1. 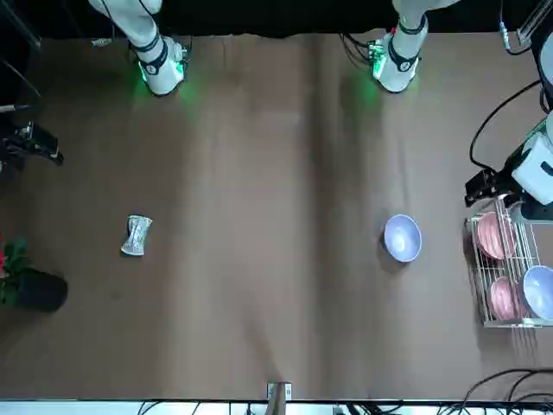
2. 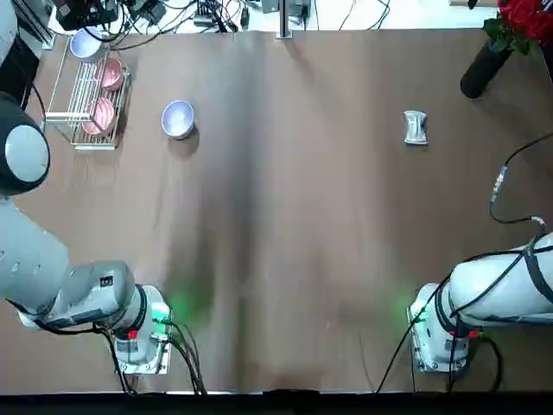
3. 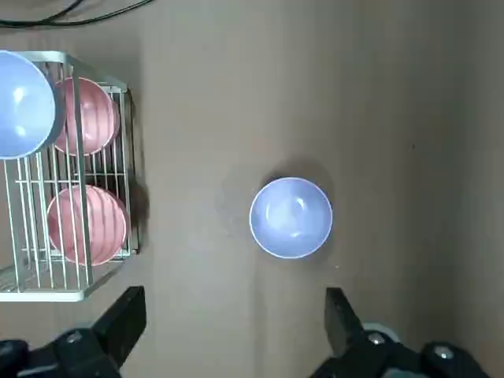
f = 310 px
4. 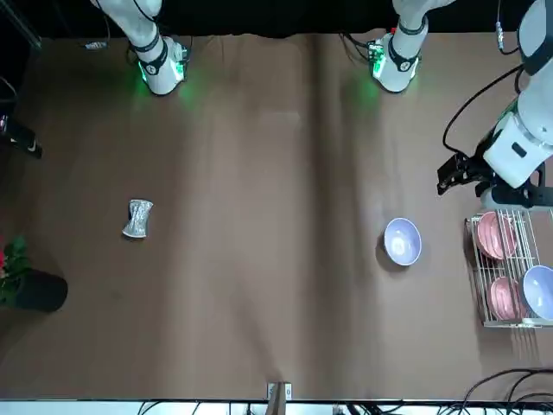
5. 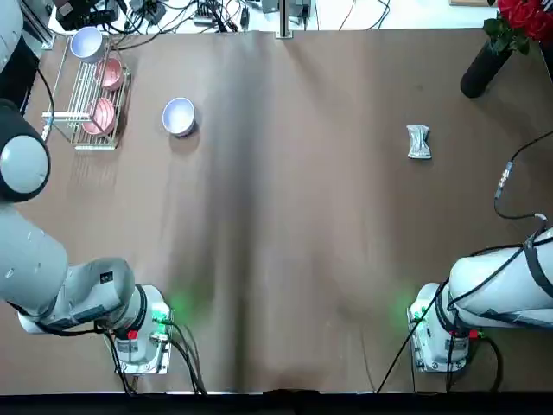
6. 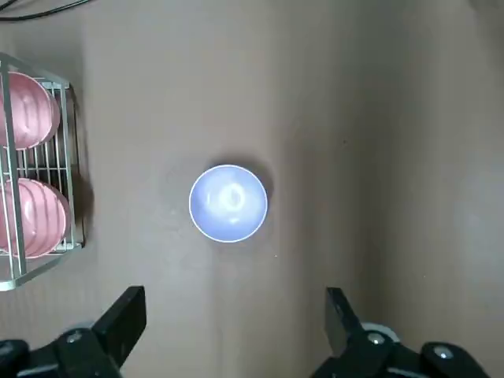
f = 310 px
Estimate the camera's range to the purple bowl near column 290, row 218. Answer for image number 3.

Approximately 54.0cm.

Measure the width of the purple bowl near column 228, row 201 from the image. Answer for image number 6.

Close to 13.8cm.

